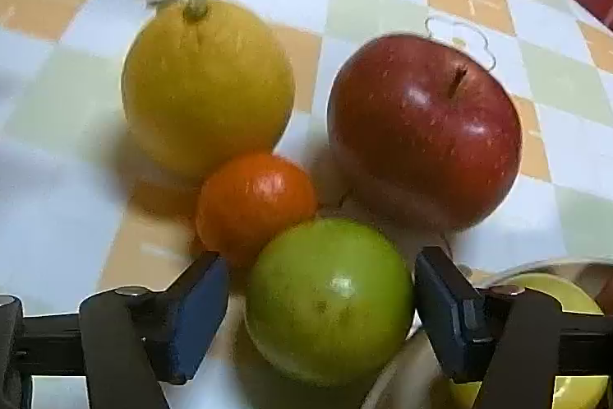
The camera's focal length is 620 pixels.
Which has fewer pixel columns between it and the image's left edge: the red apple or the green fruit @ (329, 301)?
The green fruit.
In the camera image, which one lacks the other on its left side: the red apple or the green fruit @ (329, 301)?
The green fruit.
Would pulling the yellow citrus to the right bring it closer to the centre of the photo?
Yes.
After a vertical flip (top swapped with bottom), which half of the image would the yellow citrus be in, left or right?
Left.
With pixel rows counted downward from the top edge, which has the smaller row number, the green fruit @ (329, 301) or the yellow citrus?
The yellow citrus.
